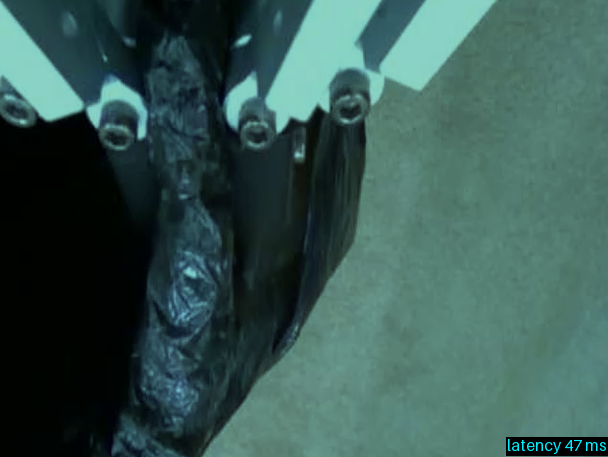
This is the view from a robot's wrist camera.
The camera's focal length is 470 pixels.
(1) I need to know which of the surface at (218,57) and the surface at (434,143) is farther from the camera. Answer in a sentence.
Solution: The surface at (434,143) is farther.
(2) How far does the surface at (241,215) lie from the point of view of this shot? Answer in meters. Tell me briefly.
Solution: Roughly 0.114m from the viewpoint.
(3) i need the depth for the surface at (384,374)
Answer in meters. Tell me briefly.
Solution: Estimated at 0.619m.
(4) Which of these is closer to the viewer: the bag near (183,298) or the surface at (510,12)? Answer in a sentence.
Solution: Pretty sure it's the bag near (183,298).
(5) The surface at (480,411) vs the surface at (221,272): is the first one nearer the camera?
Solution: no
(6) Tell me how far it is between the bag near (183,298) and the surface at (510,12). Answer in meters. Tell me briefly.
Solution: approx 0.398m
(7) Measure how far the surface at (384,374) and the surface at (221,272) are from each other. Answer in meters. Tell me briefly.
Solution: Best guess: 0.544m.
